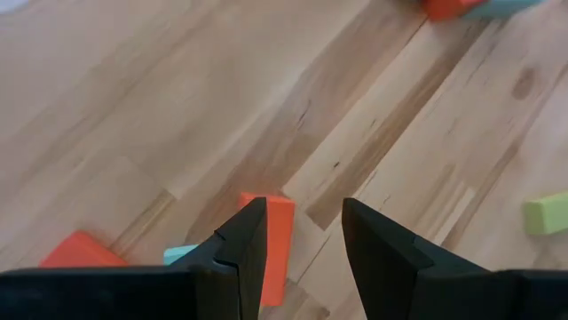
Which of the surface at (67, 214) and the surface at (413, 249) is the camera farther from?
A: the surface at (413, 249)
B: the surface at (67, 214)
B
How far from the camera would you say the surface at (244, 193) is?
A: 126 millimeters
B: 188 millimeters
B
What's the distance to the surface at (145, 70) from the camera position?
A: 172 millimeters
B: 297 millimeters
A
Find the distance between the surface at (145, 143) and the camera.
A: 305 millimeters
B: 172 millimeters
B
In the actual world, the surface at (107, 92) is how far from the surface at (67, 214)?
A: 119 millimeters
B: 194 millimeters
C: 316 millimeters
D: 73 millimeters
D
